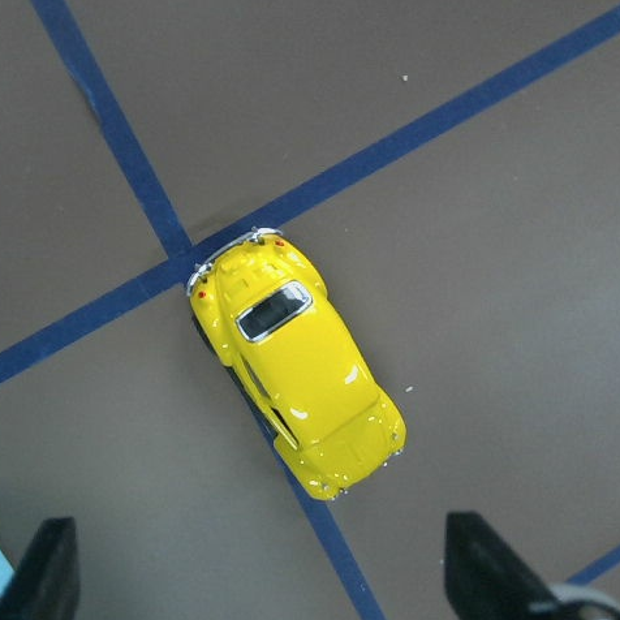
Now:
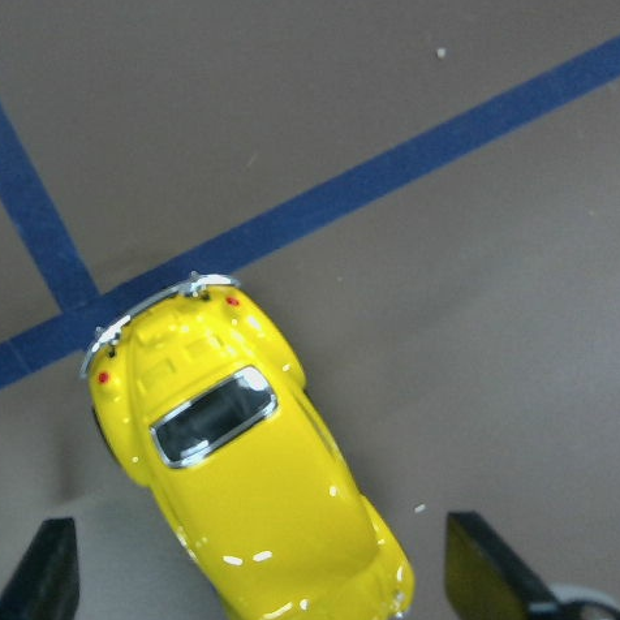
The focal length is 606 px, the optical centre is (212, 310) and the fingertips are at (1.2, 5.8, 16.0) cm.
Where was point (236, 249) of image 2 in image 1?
[278, 212]
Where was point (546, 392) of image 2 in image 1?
[490, 306]
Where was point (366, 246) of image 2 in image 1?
[363, 208]
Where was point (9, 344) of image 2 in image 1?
[136, 280]
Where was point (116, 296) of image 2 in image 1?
[203, 246]
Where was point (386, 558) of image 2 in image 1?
[387, 414]
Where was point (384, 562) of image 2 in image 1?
[386, 416]
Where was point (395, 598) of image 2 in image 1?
[393, 439]
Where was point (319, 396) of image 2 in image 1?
[337, 306]
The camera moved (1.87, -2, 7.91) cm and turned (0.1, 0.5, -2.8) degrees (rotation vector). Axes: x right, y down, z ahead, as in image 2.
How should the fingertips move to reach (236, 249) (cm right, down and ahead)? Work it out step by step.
Same point in image 1: (278, 212)
Lens distortion: small
Corrected for the turn = (278, 212) rotated by (-0.1, -0.5, 2.8) degrees = (277, 216)
Shift in x = 277 − 236 = 41 px
Pixels from centre = 277 − 212 = 65 px
Depth = (focal length × move right − pixels from centre × move ahead) ÷ shift = (606 × 1.87 − 65 × 7.91) ÷ 41 = (1133.22 − 514.15) ÷ 41 = 619.07 ÷ 41 = 15.1 cm
Right of the camera = (x − centre x) × depth ÷ focal length = (236 − 212) × 15.1 ÷ 606 = 0.6 cm
Down from the camera = (y − centre y) × depth ÷ focal length = (249 − 310) × 15.1 ÷ 606 = -1.5 cm
From the fingertips = (right, down, depth) − fingertips = (0.6, -1.5, 15.1) − (1.2, 5.8, 16.0) = (-0.6, -7.3, -0.9) cm
Is that point where the fingertips would close? no
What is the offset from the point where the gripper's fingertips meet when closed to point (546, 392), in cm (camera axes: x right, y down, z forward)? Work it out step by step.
Same point in image 1: (490, 306)
Lens distortion: small
Corrected for the turn = (490, 306) rotated by (-0.1, -0.5, 2.8) degrees = (483, 320)
Shift in y = 320 − 392 = -72 px
Pixels from centre = 320 − 310 = 10 px
Depth = (focal length × move down − pixels from centre × move ahead) ÷ shift = (606 × (-2) − 10 × 7.91) ÷ (-72) = (-1212 − 79.1) ÷ (-72) = -1291.1 ÷ (-72) = 17.9 cm
Right of the camera = (x − centre x) × depth ÷ focal length = (546 − 212) × 17.9 ÷ 606 = 9.9 cm
Down from the camera = (y − centre y) × depth ÷ focal length = (392 − 310) × 17.9 ÷ 606 = 2.4 cm
From the fingertips = (right, down, depth) − fingertips = (9.9, 2.4, 17.9) − (1.2, 5.8, 16.0) = (8.7, -3.4, 1.9) cm
Is that point where the fingertips would close? no
